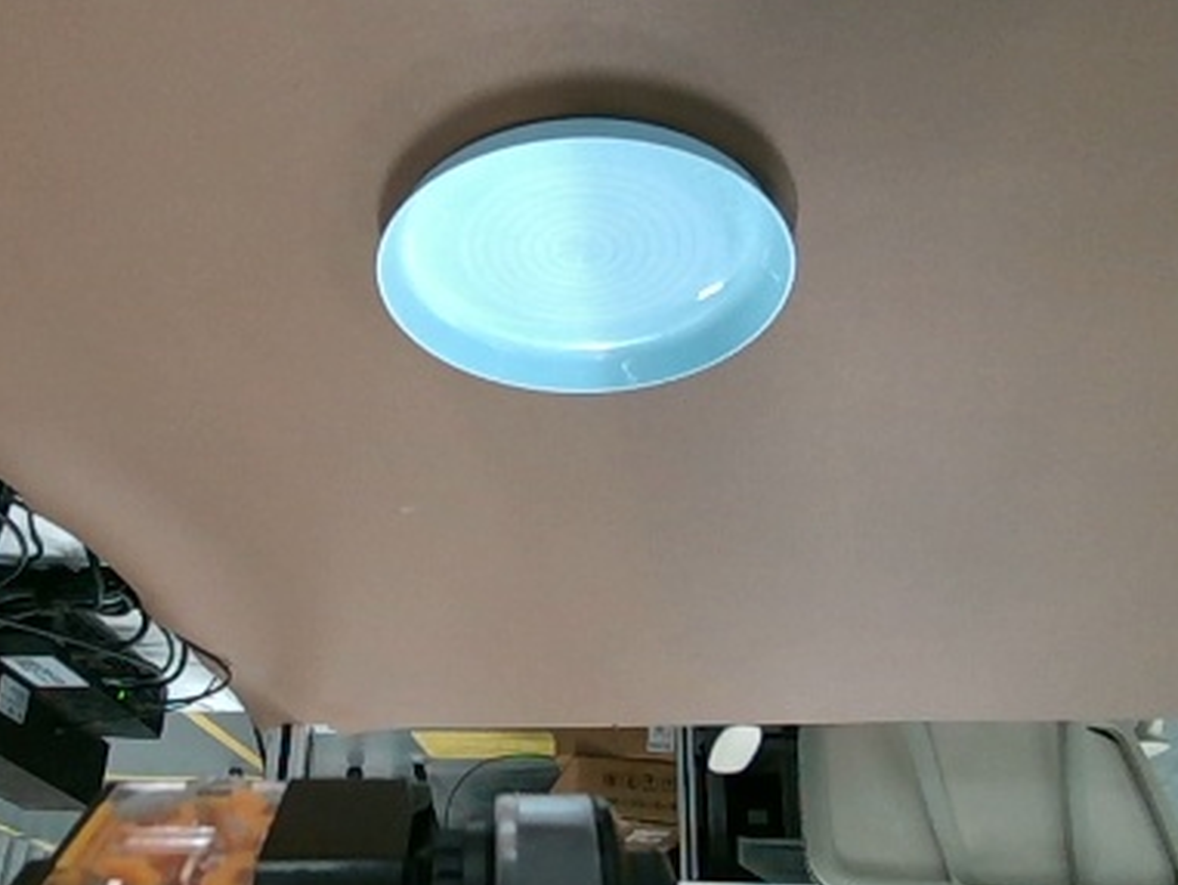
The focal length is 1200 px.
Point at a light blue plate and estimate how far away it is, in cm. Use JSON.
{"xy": [576, 255], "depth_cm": 55.4}
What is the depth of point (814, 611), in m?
0.91
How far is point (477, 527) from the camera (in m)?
0.82
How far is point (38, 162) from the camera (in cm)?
52.8
